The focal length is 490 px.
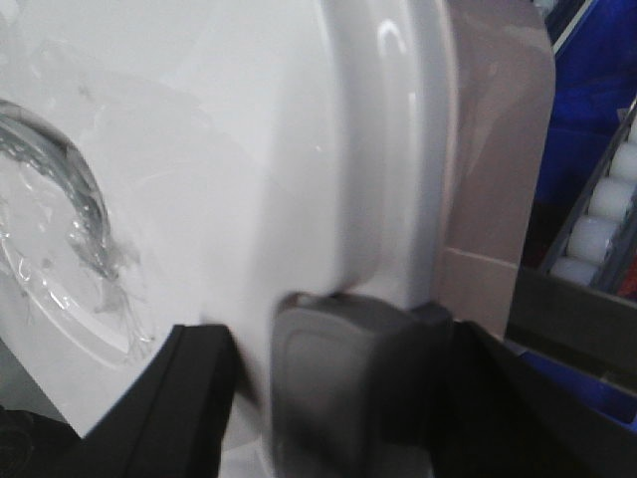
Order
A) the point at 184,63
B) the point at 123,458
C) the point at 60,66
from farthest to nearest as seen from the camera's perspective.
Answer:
the point at 60,66, the point at 184,63, the point at 123,458

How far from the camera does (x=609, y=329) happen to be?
25.3cm

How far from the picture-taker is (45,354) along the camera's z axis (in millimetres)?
229

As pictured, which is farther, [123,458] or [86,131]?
[86,131]

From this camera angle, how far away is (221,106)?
8.7 centimetres

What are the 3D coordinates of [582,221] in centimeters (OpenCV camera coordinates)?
(18.4, 0.0, 34.5)

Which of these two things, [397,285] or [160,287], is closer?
[397,285]

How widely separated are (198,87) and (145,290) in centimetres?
6.8

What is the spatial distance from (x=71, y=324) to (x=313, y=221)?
0.147m

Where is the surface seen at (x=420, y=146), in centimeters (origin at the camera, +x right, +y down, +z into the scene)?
(1.7, -1.2, 7.9)

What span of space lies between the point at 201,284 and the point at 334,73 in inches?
2.41

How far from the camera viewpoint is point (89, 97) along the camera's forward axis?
0.117 m

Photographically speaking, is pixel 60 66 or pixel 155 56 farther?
pixel 60 66

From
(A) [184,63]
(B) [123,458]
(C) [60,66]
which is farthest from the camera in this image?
(C) [60,66]

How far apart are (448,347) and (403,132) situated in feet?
0.129

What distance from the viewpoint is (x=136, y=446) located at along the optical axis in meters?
0.070

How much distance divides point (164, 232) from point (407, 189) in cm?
6.0

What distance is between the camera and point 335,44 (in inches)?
2.95

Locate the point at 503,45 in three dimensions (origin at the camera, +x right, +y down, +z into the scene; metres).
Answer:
(0.033, -0.032, 0.089)

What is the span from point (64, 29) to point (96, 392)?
14.8 cm

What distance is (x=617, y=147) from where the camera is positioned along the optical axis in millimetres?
366

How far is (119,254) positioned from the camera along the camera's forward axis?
5.53 inches

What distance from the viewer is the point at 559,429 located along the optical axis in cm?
6.9
